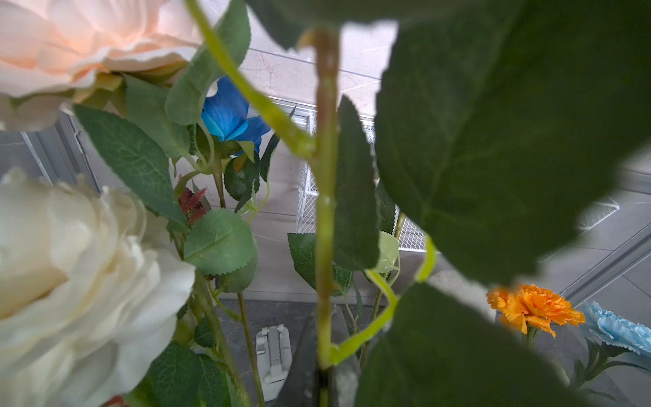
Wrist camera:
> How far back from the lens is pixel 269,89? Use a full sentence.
Pixel 269,89 sits 31.9 centimetres from the camera.
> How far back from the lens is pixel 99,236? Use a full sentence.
Pixel 99,236 sits 6.8 centimetres from the camera.
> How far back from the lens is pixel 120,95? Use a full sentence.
Pixel 120,95 sits 8.6 centimetres from the camera.
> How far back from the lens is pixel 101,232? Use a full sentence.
Pixel 101,232 sits 6.9 centimetres from the camera.
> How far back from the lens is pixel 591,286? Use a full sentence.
Pixel 591,286 sits 64.2 centimetres from the camera.
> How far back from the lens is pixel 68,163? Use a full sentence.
Pixel 68,163 sits 33.2 centimetres from the camera.
